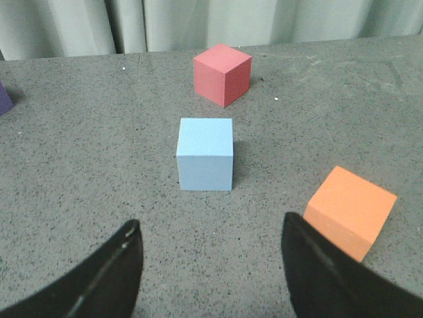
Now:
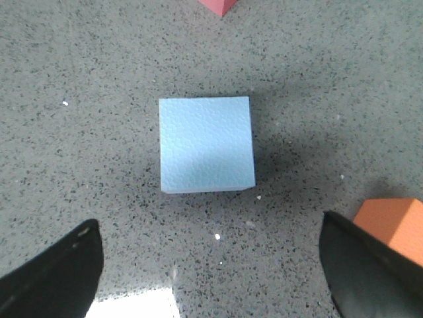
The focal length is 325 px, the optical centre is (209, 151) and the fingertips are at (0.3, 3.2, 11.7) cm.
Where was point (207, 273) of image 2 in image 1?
[202, 239]
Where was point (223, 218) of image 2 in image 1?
[217, 206]
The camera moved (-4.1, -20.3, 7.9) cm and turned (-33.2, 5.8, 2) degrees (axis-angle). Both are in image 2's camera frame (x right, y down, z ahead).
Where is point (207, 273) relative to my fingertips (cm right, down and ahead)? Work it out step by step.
In image 1: (202, 239)
Lens distortion: small
Without the rotation = (202, 239) rotated by (33.2, -5.8, -2) degrees = (167, 46)
Shift in y = 46 - 273 = -227 px
Pixels from centre = 46 - 151 = -105 px
Depth = (focal length · move down - pixels from centre · move ahead) / shift = (325 · (-20.3) - (-105) · 7.9) / (-227) = (-6597.5 - (-829.5)) / (-227) = -5768 / (-227) = 25.4 cm
Right of the camera = (x - centre x) · depth / focal length = (207 - 209) · 25.4 / 325 = -0.2 cm
Down from the camera = (y - centre y) · depth / focal length = (273 - 151) · 25.4 / 325 = 9.5 cm
Offset = (right, down, depth) - fingertips = (-0.2, 9.5, 25.4) - (0.3, 3.2, 11.7) = (-0.5, 6.3, 13.7) cm
Between the fingers? no
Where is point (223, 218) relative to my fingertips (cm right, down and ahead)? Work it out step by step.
In image 1: (217, 206)
Lens distortion: small
Without the rotation = (217, 206) rotated by (33.2, -5.8, -2) degrees = (181, 9)
Shift in y = 9 - 218 = -209 px
Pixels from centre = 9 - 151 = -142 px
Depth = (focal length · move down - pixels from centre · move ahead) / shift = (325 · (-20.3) - (-142) · 7.9) / (-209) = (-6597.5 - (-1121.8)) / (-209) = -5475.7 / (-209) = 26.2 cm
Right of the camera = (x - centre x) · depth / focal length = (223 - 209) · 26.2 / 325 = 1.1 cm
Down from the camera = (y - centre y) · depth / focal length = (218 - 151) · 26.2 / 325 = 5.4 cm
Offset = (right, down, depth) - fingertips = (1.1, 5.4, 26.2) - (0.3, 3.2, 11.7) = (0.8, 2.2, 14.5) cm
Between the fingers? no
